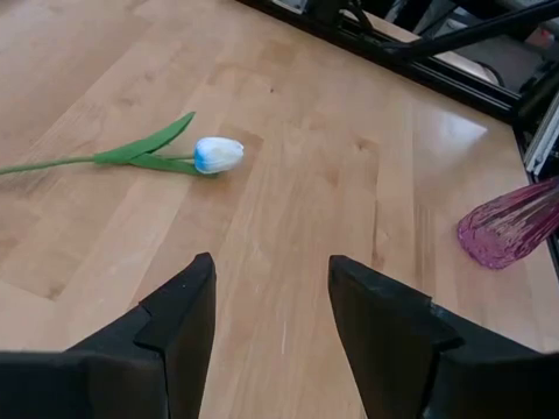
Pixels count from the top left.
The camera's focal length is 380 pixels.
> Which one is farther, camera-wise: the purple vase at (507, 226) or the green stem at (22, 168)?
the purple vase
> Next: overall length of the white tulip at (219, 151).
45 mm
> how wide the white tulip at (219, 151) is?
32 mm
> Estimate, in the real 3D scene, the distance from the purple vase at (507, 226) to the green stem at (22, 168).
462 mm
> i need the depth for the white tulip at (219, 151)
346 mm
